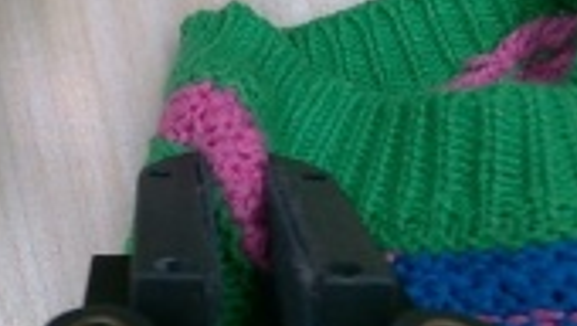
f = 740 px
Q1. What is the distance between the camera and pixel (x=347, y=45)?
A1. Approximately 12.6 cm

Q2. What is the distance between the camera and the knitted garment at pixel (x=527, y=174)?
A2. Approximately 9.5 cm

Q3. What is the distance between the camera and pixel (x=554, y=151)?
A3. Approximately 9.6 cm

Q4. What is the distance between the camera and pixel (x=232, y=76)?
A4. Approximately 10.8 cm

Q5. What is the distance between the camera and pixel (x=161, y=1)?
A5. Approximately 14.4 cm

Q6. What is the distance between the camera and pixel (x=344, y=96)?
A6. Approximately 11.7 cm

